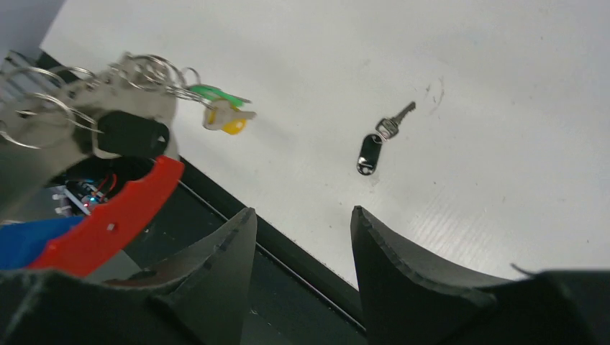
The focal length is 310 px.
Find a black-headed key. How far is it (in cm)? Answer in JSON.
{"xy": [134, 136], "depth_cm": 17.9}
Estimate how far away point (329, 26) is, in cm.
38.5
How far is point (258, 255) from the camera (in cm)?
38.5
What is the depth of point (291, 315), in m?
0.366
